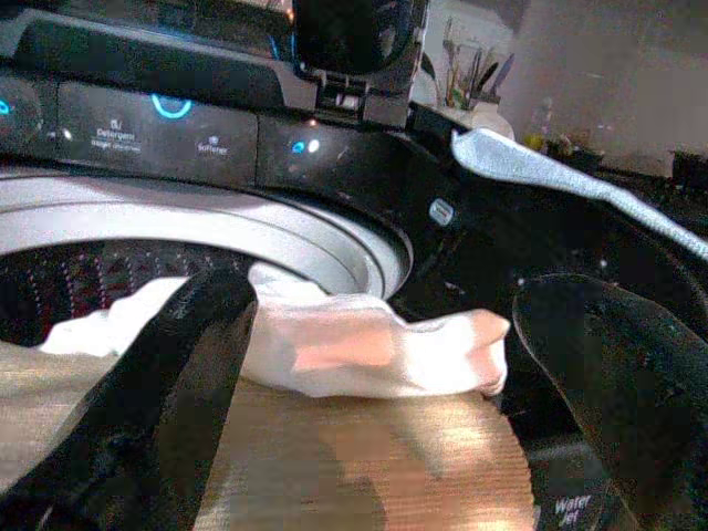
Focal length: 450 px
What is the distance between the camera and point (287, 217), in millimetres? 532 mm.
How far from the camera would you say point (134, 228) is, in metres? 0.536 m.
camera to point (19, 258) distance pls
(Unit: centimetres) 48.2 cm.
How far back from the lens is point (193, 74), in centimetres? 42.8 cm.
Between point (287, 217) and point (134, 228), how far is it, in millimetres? 185 mm.
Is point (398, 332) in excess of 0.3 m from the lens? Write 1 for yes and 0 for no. 0
